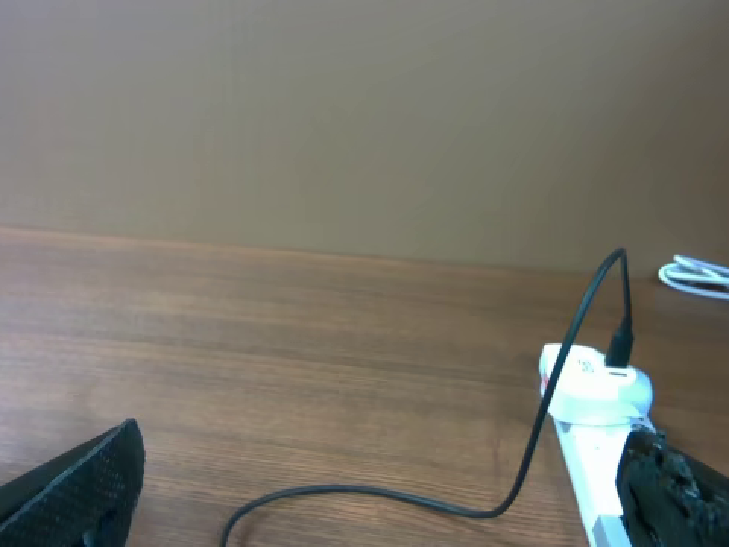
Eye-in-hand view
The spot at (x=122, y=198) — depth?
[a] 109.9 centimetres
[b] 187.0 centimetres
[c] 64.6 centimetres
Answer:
[c]
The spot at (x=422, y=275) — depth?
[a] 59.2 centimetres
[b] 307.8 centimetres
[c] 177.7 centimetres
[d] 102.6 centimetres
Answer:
[a]
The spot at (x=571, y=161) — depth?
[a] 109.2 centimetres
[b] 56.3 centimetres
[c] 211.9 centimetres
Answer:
[b]
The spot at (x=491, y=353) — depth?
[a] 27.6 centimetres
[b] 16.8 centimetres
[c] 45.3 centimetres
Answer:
[c]
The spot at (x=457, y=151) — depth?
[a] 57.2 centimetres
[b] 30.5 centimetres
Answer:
[a]
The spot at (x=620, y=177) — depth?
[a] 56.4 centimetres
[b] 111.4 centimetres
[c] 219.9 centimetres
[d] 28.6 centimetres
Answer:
[a]
